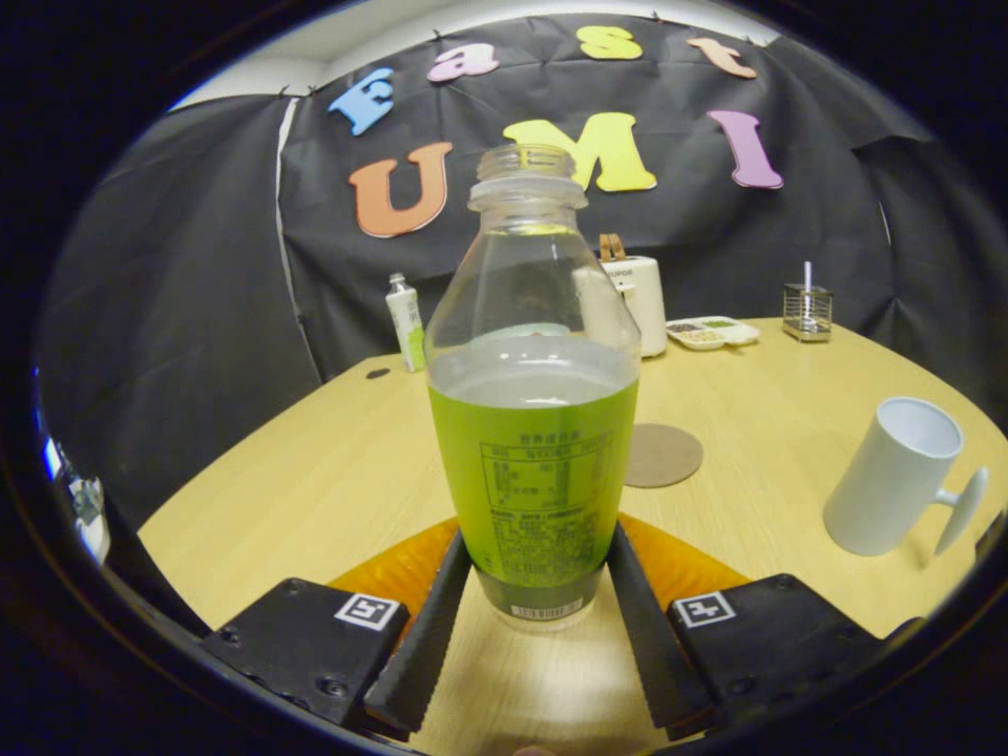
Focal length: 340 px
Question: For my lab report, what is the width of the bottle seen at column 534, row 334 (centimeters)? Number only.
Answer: 5.7

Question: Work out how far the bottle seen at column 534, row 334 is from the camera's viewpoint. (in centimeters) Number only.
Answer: 8.2

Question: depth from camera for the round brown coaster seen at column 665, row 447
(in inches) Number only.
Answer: 11.0

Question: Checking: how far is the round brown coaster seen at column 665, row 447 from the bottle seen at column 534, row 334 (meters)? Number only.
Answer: 0.238

